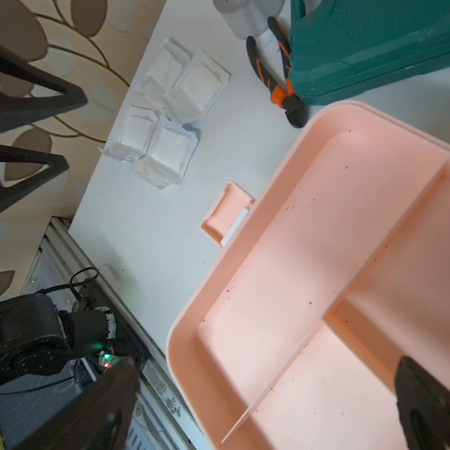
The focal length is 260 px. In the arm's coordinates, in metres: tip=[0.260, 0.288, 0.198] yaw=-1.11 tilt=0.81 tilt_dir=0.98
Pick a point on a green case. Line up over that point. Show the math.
Green case: pixel (361, 44)
Where the gripper would land: (321, 338)
Gap right in the image ~ 0.034 m
Gap up in the image ~ 0.241 m
Image right, in the arm's axes = (cos(yaw), sin(yaw)) = (cos(-1.11), sin(-1.11)) = (0.445, -0.896)
Image up, in the arm's axes = (-sin(yaw), cos(yaw)) = (0.896, 0.445)
Move = gap right * image right + gap up * image up = 0.034 * (0.445, -0.896) + 0.241 * (0.896, 0.445) = (0.231, 0.077) m
New position = tip + move = (0.260, 0.288) + (0.231, 0.077) = (0.491, 0.365) m
Length of the move = sqrt(0.231**2 + 0.077**2) = 0.243 m
Lined up before moving (within 0.02 m)? 0.243 >= 0.02, so no
